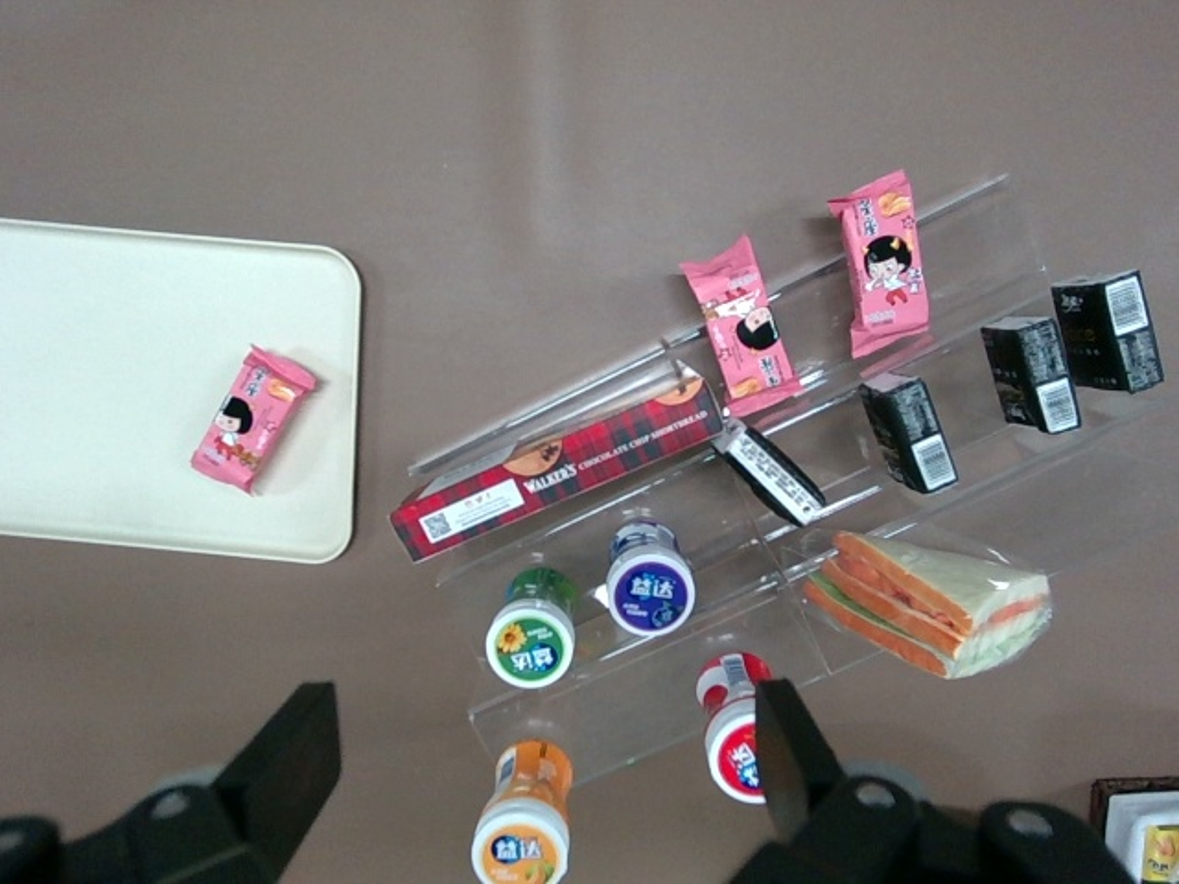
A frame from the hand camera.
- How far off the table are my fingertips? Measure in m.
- around 0.446 meters
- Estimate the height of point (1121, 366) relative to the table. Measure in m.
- around 0.145 meters
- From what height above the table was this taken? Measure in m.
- around 0.591 meters
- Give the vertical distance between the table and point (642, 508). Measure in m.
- around 0.017 meters
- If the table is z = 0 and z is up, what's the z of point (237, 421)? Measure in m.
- around 0.038 meters
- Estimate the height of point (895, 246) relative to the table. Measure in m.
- around 0.069 meters
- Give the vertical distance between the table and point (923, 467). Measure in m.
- around 0.144 meters
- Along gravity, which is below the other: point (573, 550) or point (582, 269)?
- point (582, 269)
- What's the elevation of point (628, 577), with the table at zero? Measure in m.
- around 0.168 meters
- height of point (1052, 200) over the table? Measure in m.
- around 0.000 meters
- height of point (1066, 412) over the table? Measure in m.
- around 0.144 meters
